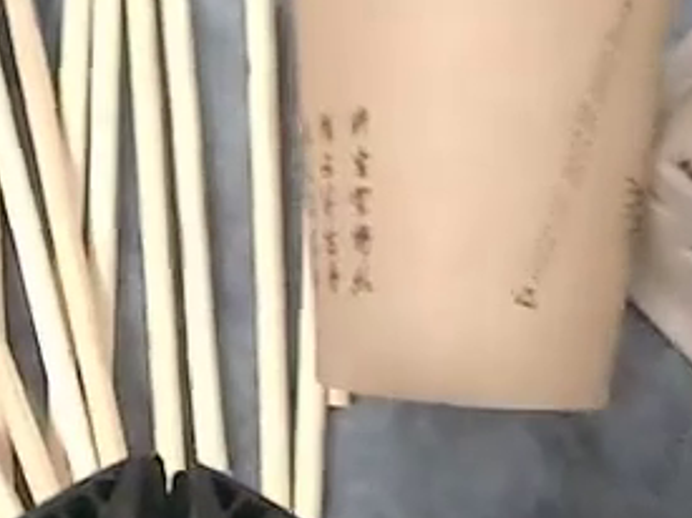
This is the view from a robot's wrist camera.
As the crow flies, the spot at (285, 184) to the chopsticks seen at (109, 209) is four centimetres.
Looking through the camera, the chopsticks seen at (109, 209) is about twenty-four centimetres away.
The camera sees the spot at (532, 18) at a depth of eighteen centimetres.
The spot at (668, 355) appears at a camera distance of twenty-five centimetres.
